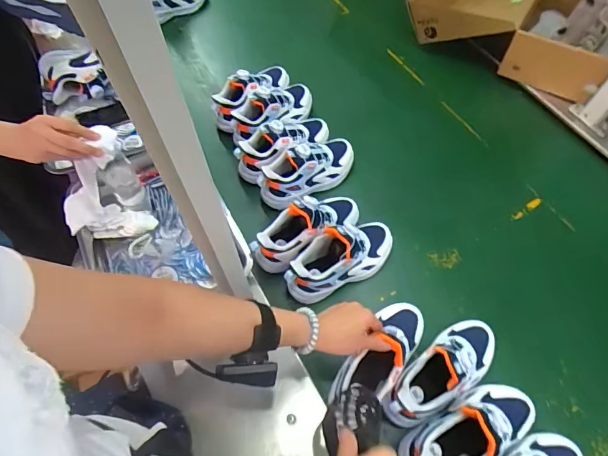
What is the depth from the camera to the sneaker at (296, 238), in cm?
73.8
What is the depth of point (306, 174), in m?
0.79
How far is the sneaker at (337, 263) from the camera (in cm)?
70.8
